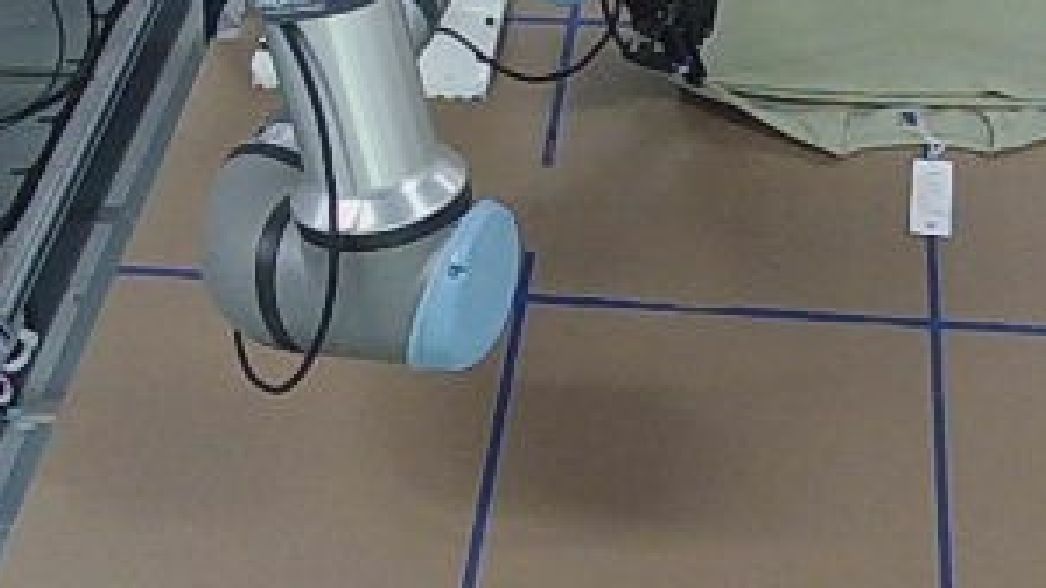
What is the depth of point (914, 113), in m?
1.392
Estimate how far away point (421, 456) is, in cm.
115.0
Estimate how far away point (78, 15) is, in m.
2.479
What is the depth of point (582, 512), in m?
1.115
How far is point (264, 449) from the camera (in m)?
1.154
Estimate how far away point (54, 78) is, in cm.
242.4
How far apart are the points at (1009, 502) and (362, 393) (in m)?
0.590
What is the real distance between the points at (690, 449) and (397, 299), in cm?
39.1
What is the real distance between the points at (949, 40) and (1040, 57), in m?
0.102
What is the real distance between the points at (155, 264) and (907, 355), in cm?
73.7
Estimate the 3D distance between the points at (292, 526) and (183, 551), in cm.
9.0
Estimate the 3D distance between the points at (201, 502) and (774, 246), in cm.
58.3
